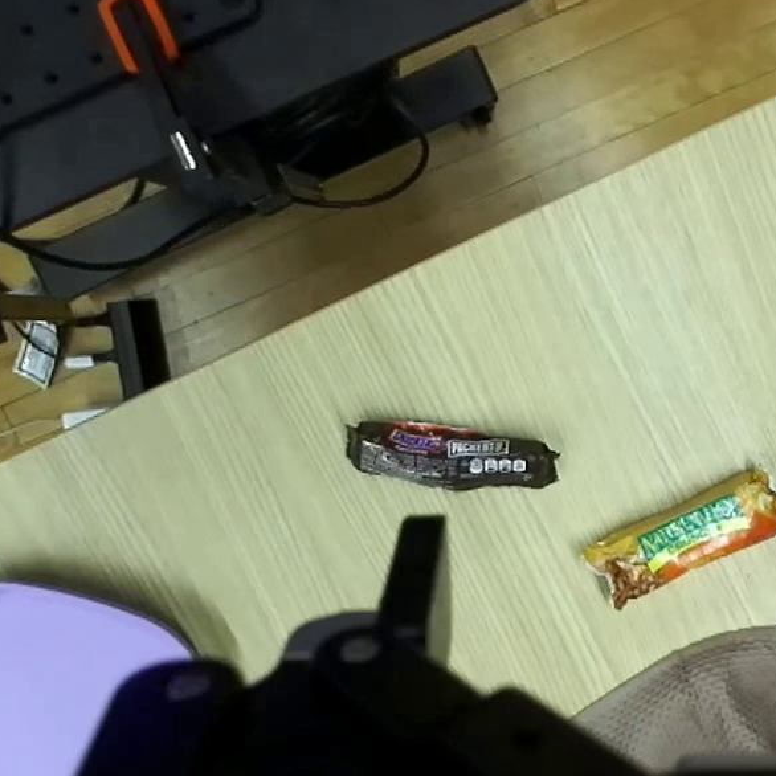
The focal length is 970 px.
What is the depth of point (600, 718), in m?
0.630
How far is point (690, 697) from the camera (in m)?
0.616
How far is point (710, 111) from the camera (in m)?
1.294
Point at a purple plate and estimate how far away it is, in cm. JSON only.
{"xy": [4, 714], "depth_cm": 61.6}
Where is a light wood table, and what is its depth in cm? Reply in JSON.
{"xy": [679, 277], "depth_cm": 59.1}
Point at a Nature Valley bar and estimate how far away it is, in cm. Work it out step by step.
Location: (691, 539)
Opposite edges: (674, 506), (701, 565)
Size in pixels = sqrt((701 - 674)^2 + (565 - 506)^2) = 65 px
Real size ≈ 4.0 cm
Depth = focal length * real size / size in pixels = 970 * 4.0 / 65 = 59.7 cm
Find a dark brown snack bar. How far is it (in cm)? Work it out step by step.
Location: (453, 454)
Opposite edges: (346, 441), (558, 475)
Size in pixels = sqrt((558 - 346)^2 + (475 - 441)^2) = 215 px
Real size ≈ 12.8 cm
Depth = focal length * real size / size in pixels = 970 * 12.8 / 215 = 57.7 cm
